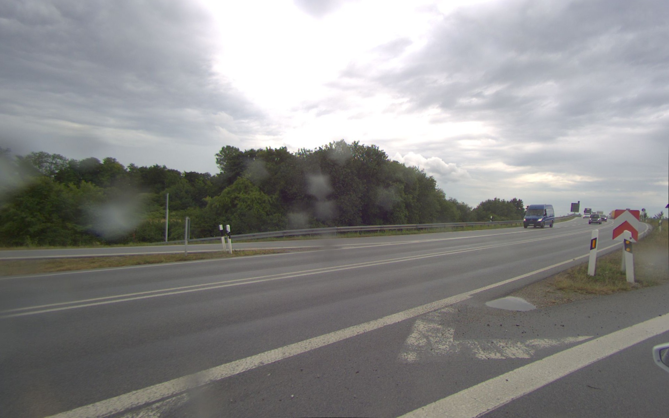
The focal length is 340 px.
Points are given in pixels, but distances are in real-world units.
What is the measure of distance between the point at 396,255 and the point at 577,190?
5.30 metres

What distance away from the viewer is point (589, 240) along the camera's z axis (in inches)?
326

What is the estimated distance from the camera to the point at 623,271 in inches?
314

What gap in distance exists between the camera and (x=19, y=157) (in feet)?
227

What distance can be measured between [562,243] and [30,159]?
93597 millimetres

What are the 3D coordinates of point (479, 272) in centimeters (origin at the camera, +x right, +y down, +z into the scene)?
(327, 135, 788)

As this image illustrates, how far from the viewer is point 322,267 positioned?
8985 millimetres

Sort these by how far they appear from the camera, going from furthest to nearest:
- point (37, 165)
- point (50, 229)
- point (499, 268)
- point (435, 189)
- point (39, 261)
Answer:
point (37, 165) → point (435, 189) → point (50, 229) → point (39, 261) → point (499, 268)

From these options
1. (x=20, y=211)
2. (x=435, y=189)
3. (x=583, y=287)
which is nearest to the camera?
(x=583, y=287)

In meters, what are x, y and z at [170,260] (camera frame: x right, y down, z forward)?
(-4.98, 1.40, 10.29)

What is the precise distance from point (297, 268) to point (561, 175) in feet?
24.4

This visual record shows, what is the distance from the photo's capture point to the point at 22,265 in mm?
9682

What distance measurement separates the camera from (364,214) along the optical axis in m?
44.3

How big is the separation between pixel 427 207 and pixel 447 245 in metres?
37.6

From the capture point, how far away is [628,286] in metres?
6.83

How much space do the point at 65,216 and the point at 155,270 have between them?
30.8m

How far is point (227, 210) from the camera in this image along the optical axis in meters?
34.5

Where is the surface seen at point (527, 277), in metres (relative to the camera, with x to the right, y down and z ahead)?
(4.12, 1.37, 7.43)

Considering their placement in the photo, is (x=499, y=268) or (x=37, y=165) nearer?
(x=499, y=268)

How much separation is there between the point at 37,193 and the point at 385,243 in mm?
31108

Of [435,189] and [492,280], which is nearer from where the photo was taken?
[492,280]

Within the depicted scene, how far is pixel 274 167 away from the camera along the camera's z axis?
125 ft

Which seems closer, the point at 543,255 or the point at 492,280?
the point at 492,280
